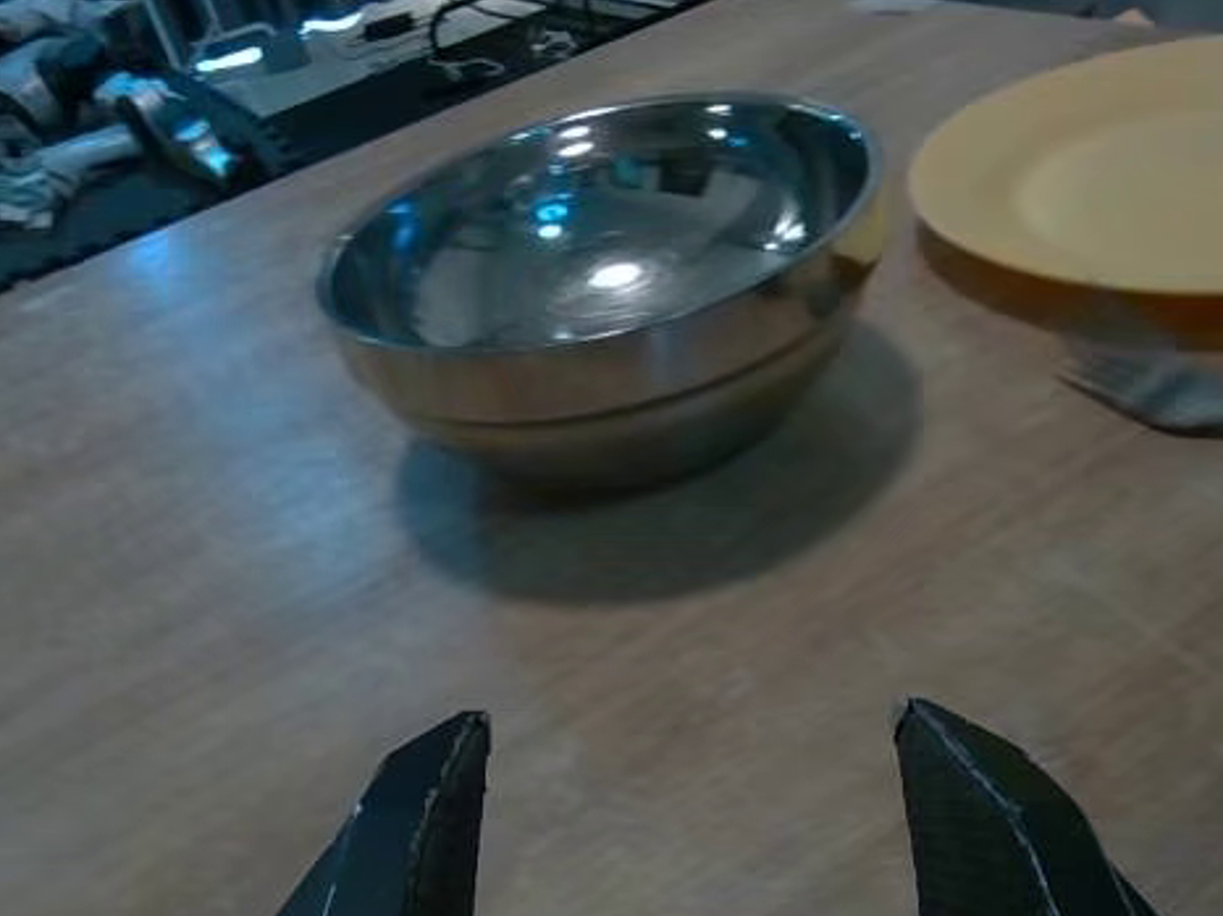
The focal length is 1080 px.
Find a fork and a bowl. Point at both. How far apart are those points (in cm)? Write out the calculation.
Fork: at (1150, 384), depth ≈ 30.0 cm
Bowl: at (602, 300), depth ≈ 33.7 cm
Gap in the image plane ≈ 15.6 cm
Depth gap = 33.7 − 30.0 = 3.7 cm
Distance = √(gap in the image plane² + depth gap²) = √(15.6² + 3.7²) = 16.0 cm
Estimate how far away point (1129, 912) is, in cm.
7.4
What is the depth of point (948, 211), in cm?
37.9
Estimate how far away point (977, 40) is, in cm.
53.9
